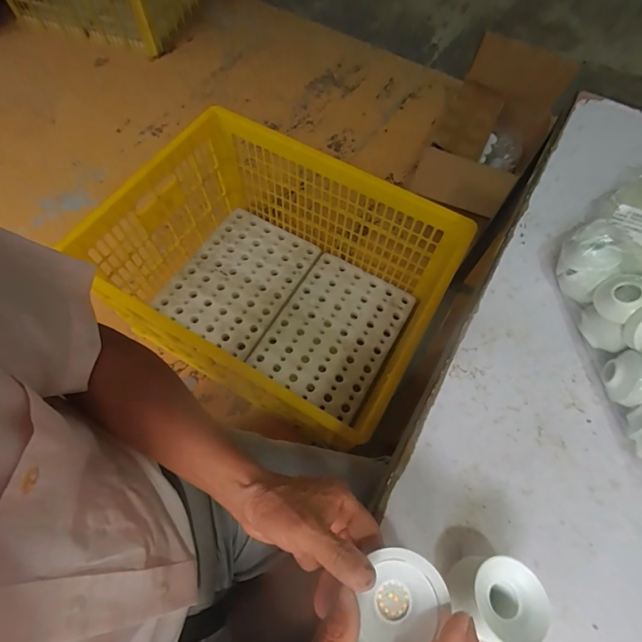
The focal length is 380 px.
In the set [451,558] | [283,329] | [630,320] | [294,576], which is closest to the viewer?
[451,558]

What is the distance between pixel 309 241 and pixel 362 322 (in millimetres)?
385

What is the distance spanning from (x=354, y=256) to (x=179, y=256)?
60.9cm

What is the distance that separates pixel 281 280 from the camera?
131.6cm

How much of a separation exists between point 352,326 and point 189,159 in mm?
707

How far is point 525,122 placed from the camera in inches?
57.34

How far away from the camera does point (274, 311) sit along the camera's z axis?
1262mm

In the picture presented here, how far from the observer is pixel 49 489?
0.227 metres

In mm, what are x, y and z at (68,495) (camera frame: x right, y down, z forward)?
(-163, 112, 242)

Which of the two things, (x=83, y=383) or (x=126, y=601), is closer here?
(x=126, y=601)

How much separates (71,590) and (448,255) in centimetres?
105.0

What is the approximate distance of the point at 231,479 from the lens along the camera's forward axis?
0.969ft

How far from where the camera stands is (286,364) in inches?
46.74

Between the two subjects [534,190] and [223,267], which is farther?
[223,267]

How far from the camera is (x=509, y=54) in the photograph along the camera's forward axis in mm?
1326

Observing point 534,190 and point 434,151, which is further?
point 434,151

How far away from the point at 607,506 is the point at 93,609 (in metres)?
0.458

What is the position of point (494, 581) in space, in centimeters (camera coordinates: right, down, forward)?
(13.6, 20.4, 29.4)

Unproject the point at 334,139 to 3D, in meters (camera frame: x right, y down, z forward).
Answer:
(0.061, -0.806, 1.672)

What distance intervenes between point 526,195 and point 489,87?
1139 millimetres

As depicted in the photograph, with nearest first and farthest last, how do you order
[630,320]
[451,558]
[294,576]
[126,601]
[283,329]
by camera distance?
[126,601], [451,558], [630,320], [294,576], [283,329]

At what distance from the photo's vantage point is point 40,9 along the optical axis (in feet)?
5.745

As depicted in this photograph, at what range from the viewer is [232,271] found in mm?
1324
